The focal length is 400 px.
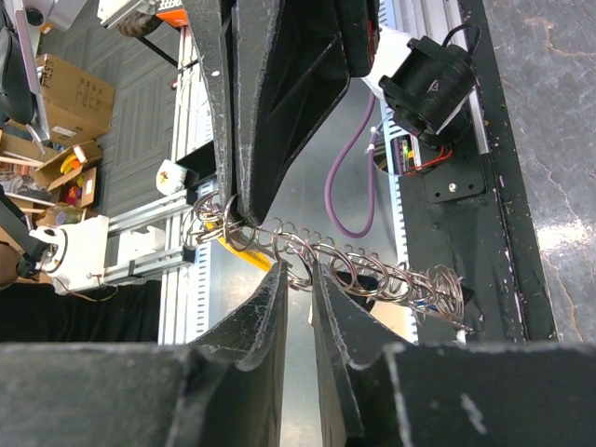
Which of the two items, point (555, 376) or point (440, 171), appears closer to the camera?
point (555, 376)

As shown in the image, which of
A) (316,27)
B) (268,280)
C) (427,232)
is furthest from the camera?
(427,232)

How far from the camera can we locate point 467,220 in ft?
1.553

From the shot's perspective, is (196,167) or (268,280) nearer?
(268,280)

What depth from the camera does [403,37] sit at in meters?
0.402

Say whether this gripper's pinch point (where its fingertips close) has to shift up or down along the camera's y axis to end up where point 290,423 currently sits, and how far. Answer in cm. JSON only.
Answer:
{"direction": "down", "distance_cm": 25.2}

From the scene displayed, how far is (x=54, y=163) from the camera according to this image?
268.6cm

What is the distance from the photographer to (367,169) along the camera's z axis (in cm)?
57.0

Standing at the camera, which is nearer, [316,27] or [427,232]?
[316,27]

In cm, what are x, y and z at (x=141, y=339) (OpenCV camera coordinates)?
(-36.3, 26.9, 93.2)

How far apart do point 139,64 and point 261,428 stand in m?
3.097

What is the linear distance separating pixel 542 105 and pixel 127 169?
243.1cm

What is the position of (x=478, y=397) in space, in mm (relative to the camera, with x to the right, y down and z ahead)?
(14, 14, 31)

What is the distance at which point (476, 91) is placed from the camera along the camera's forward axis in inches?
19.96

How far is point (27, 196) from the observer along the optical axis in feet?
8.668

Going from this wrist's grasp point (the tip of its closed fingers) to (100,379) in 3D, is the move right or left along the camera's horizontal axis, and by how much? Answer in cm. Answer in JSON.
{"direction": "left", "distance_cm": 1.7}

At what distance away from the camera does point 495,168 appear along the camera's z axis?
0.477 m

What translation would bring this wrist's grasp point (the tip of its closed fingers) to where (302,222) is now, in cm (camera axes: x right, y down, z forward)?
(0.6, -2.0, 46.3)

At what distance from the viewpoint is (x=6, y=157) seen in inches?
100.57

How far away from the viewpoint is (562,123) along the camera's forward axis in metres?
0.443

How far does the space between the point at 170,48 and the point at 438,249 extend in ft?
7.944

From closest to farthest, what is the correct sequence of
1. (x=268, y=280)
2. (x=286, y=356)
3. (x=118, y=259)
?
(x=268, y=280) < (x=286, y=356) < (x=118, y=259)

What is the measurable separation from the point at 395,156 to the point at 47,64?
270.0cm

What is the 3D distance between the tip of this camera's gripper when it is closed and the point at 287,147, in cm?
4.9

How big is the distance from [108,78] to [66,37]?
1190 mm

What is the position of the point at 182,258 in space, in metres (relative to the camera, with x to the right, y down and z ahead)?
(-0.201, 0.061, 0.707)

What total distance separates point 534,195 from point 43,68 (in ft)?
9.313
